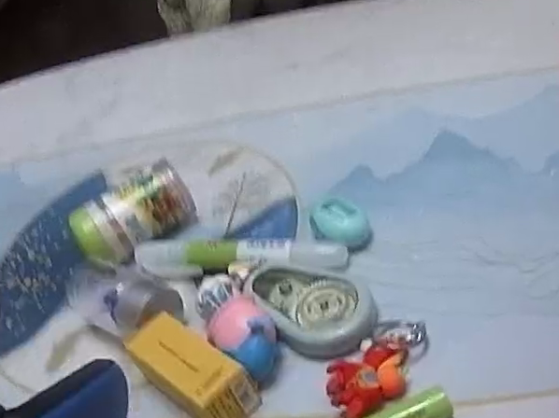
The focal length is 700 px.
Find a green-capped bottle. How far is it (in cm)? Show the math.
Pixel: (134, 213)
Opposite edges: (79, 248), (182, 182)
Apparent span = √((182 − 79)² + (248 − 182)²) = 122 px
Physical span ≈ 8.2 cm
Distance = focal length × physical span / apparent span = 700 × 8.2 / 122 = 47.0 cm
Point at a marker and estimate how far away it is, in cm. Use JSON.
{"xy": [241, 257], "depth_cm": 41.5}
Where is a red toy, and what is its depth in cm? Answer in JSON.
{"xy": [370, 378], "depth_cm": 33.1}
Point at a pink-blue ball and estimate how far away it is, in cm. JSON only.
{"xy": [246, 327], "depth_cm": 35.3}
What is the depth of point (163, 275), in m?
0.437
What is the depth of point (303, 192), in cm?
47.5
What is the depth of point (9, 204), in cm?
55.5
